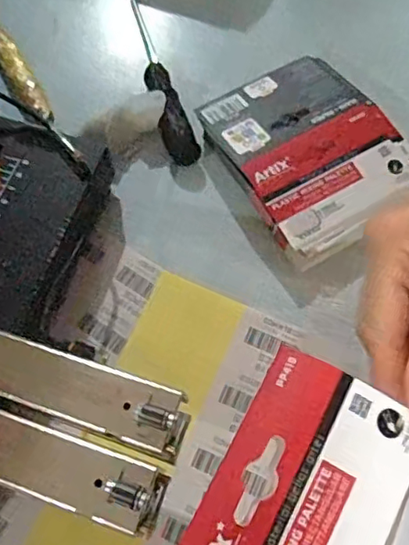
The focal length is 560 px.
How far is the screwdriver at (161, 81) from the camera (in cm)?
42.4
